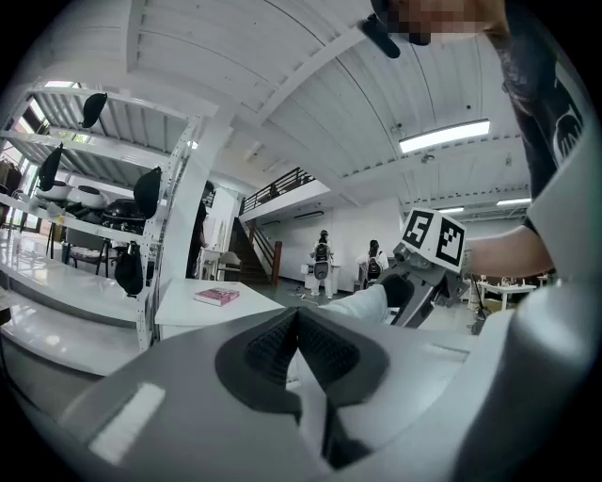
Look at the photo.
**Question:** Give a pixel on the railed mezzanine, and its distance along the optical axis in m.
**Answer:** (281, 184), 5.15 m

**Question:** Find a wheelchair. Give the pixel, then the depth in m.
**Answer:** Not in this picture

